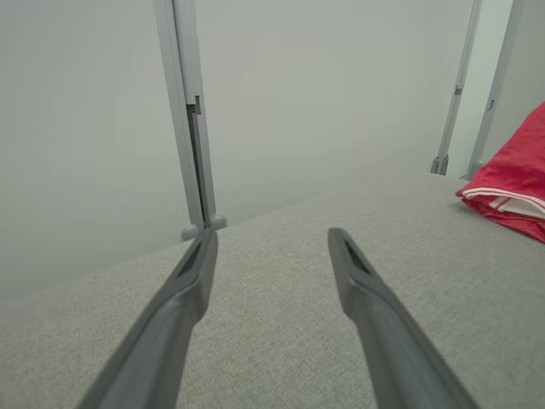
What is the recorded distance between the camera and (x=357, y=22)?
0.71 metres

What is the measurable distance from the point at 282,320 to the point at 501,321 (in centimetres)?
16.8

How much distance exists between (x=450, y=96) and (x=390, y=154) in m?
0.40

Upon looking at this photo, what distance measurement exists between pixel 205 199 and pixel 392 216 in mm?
414

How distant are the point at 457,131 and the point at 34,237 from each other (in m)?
1.47

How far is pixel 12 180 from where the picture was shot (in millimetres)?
424

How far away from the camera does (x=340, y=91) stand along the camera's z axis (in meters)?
0.75

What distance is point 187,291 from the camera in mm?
73

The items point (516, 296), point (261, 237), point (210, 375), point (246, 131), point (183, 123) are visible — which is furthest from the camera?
point (246, 131)

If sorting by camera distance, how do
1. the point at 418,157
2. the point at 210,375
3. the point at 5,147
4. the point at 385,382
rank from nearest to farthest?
the point at 385,382 < the point at 210,375 < the point at 5,147 < the point at 418,157

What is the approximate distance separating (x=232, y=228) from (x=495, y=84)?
127.1cm

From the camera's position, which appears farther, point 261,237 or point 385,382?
point 261,237

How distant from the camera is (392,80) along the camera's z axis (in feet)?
2.80

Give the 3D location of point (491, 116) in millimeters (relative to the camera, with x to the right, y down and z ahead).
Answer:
(921, -370, 1121)

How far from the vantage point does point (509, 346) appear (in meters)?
0.18

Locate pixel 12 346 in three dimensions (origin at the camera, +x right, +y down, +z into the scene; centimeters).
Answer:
(-18.9, 10.3, 19.3)

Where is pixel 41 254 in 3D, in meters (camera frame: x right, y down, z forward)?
(-0.401, 0.087, 0.477)

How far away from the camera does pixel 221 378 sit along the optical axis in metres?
0.16

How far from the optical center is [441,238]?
1.017 ft

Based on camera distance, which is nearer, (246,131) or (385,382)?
(385,382)

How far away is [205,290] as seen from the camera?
0.269 feet

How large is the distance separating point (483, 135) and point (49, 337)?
1.47 m

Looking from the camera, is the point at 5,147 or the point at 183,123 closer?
the point at 5,147
